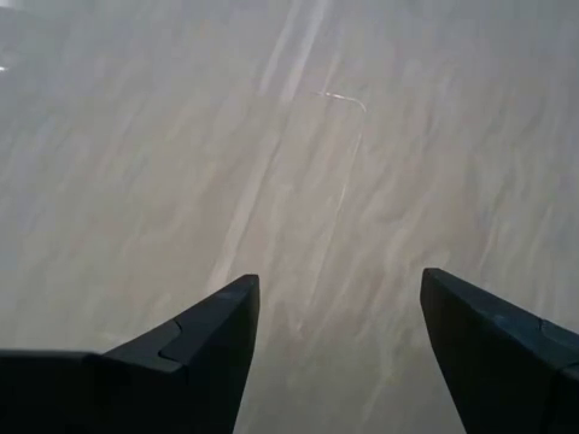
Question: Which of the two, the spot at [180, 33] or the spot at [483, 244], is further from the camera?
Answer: spot at [180, 33]

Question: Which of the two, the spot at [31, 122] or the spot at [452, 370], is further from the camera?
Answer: spot at [31, 122]

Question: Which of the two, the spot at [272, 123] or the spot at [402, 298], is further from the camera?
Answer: spot at [272, 123]

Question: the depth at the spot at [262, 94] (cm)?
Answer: 16.8

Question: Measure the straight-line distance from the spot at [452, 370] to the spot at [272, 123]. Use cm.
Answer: 11.5

